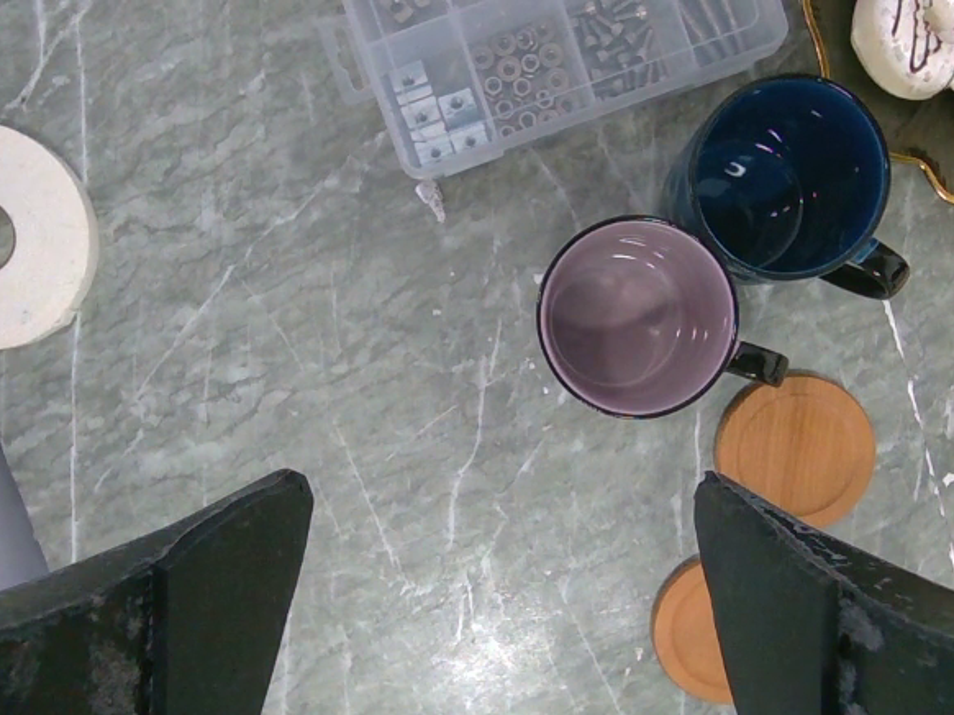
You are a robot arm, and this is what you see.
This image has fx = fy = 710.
Input: To spot the navy mug at column 776, row 192 near the beginning of an edge-to-edge sweep of the photo, should the sweep begin at the left or right edge?
Output: right
Input: If a conveyor moved the mauve mug at column 636, row 299 sideways until it reached the gripper, would it carry the mauve mug at column 636, row 299 right or left in the camera image?
Output: left
